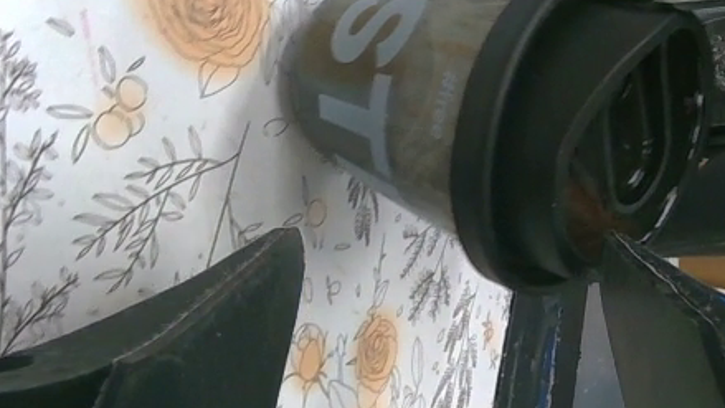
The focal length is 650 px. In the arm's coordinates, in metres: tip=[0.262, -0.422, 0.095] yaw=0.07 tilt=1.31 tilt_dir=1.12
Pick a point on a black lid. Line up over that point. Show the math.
Black lid: at (580, 119)
Where the gripper would land: (450, 244)
Offset right in the picture ≈ -0.007 m (as if seen from straight overhead; perspective puts the point's pixel right of the landing spot)
Offset up in the picture ≈ 0.025 m
Picture right, in the arm's axes = (cos(yaw), sin(yaw)) = (cos(0.07), sin(0.07)) = (0.998, 0.070)
Picture up, in the arm's axes = (-sin(yaw), cos(yaw)) = (-0.070, 0.998)
Move = offset right × picture right + offset up × picture up = -0.007 × (0.998, 0.070) + 0.025 × (-0.070, 0.998) = (-0.009, 0.024) m
Goal = tip + move = (0.262, -0.422) + (-0.009, 0.024) = (0.253, -0.398) m
Distance to move = √((-0.009)² + 0.024²) = 0.026 m
Lined up to begin with (within 0.02 m)? 0.026 ≥ 0.02, so no
